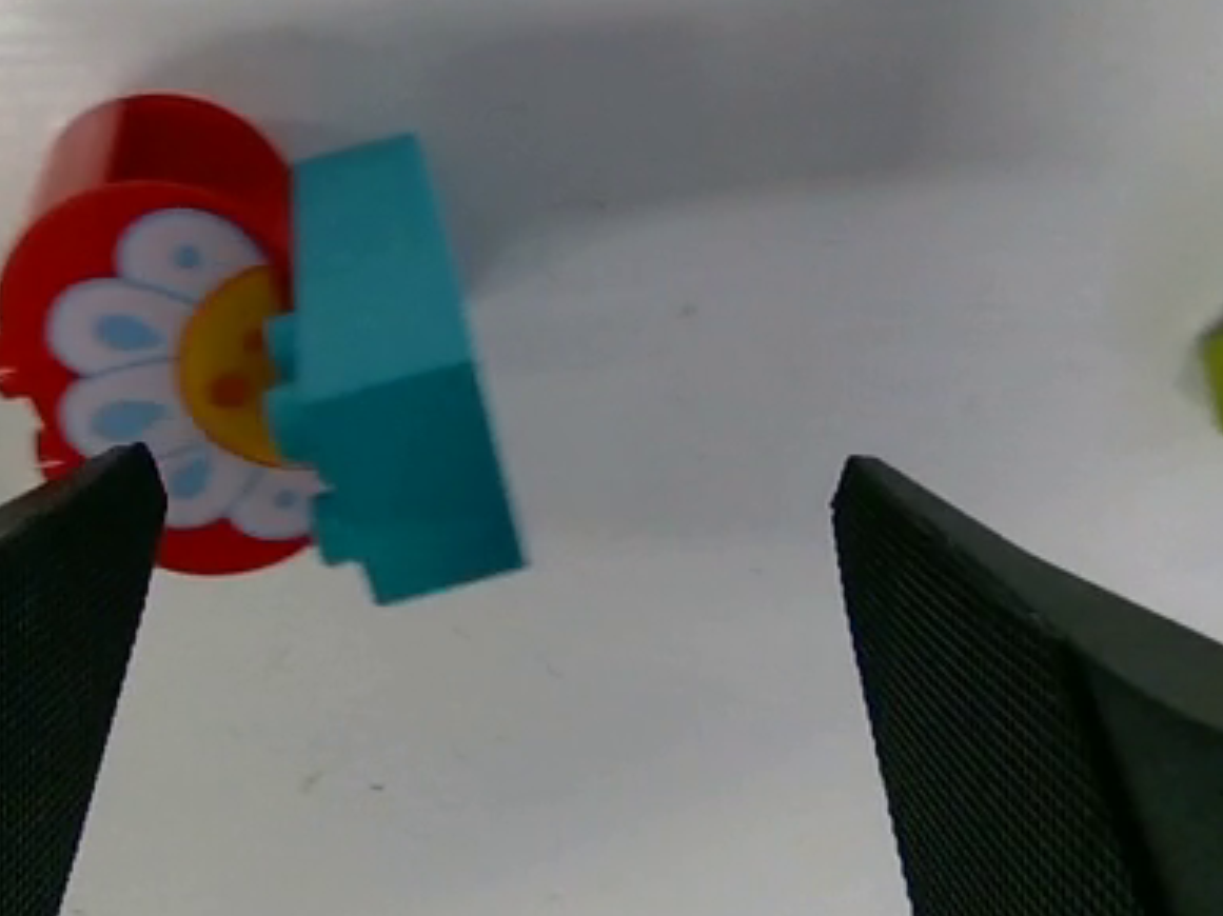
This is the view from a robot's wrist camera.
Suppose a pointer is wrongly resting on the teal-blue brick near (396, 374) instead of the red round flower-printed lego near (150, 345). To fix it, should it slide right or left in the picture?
left
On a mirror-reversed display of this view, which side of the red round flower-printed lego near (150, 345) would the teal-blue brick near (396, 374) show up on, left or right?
left
